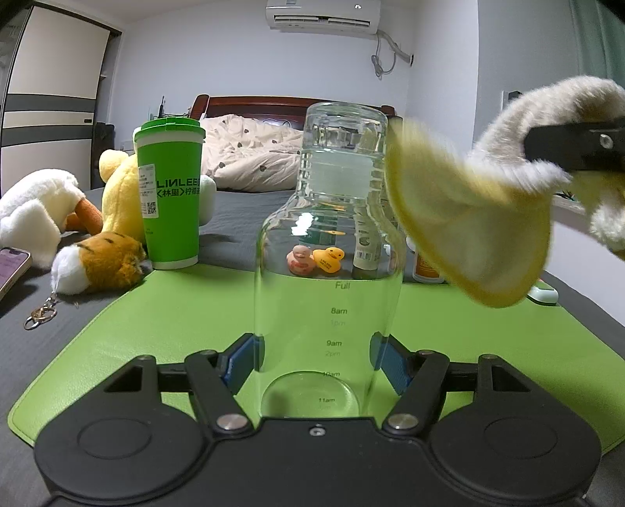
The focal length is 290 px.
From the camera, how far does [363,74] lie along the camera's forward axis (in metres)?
1.755

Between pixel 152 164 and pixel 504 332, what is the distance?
40.1cm

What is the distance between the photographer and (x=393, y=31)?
5.203 feet

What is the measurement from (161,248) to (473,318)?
0.345 meters

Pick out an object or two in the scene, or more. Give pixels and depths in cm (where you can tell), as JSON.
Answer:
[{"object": "phone", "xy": [12, 265]}, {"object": "clear glass bottle", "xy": [328, 254]}, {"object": "keyring", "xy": [39, 314]}, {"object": "green lidded cup", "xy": [168, 195], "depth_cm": 27.2}, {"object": "green mat", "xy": [156, 312], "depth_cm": 22.1}]

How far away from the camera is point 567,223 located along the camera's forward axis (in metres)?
0.409

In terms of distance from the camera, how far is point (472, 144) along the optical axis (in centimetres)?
84.9

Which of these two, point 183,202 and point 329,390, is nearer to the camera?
point 329,390

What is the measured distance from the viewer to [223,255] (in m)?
0.371

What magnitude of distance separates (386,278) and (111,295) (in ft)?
0.859

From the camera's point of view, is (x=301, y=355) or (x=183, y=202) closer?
(x=301, y=355)

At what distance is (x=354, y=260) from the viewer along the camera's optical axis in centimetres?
9.6

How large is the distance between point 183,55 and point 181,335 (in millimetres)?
2526

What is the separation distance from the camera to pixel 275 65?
1.746m

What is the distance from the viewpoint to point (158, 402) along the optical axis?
0.061 m

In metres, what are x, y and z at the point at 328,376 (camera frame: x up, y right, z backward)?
(-0.042, 0.003, -0.107)

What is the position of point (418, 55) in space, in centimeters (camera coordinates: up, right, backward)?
(144.6, 67.2, -149.2)

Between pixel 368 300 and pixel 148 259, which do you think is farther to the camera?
pixel 148 259
